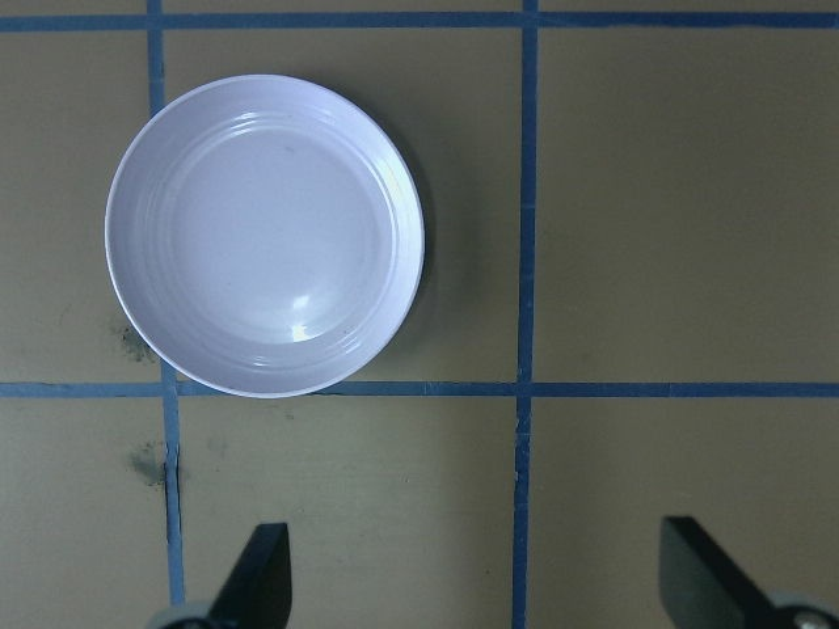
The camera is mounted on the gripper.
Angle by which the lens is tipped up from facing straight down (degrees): 6 deg
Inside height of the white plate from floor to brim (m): 0.023 meters
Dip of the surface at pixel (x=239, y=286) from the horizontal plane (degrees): 1 deg
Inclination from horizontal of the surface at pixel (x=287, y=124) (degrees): 24 deg
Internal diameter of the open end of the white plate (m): 0.191 meters
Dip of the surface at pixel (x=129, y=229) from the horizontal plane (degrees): 37 deg
